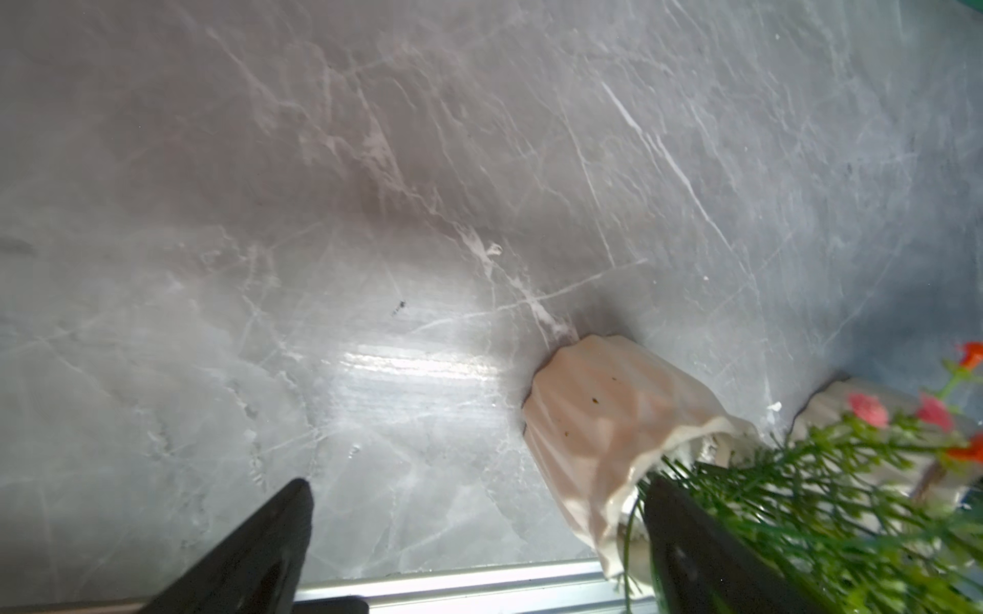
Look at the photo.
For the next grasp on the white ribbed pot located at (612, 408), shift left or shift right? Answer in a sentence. To center on the white ribbed pot located at (612, 408), the arm must translate right.
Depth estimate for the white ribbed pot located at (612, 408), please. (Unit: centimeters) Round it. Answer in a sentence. The depth of the white ribbed pot located at (612, 408) is 15 cm.
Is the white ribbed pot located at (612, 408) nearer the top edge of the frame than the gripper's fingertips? Yes.
